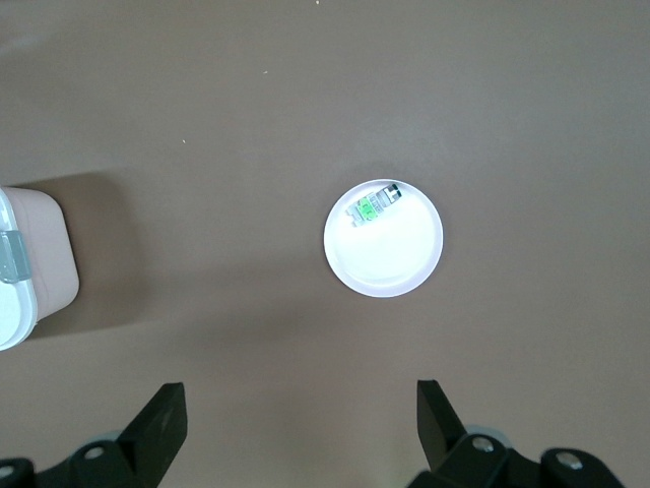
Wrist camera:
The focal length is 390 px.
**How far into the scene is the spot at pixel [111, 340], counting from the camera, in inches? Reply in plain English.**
The distance between the lens and the spot at pixel [111, 340] is 26.3 inches.

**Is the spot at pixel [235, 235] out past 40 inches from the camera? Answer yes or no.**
No

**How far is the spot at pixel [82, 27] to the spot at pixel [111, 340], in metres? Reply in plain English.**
A straight line from the spot at pixel [82, 27] to the spot at pixel [111, 340] would be 0.503 metres long.

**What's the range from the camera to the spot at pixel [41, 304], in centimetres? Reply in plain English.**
The spot at pixel [41, 304] is at a depth of 53.9 centimetres.

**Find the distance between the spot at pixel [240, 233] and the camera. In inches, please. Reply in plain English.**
The z-distance from the camera to the spot at pixel [240, 233] is 25.1 inches.

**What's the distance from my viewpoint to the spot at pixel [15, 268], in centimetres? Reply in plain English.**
From the lens, the spot at pixel [15, 268] is about 50.1 centimetres away.

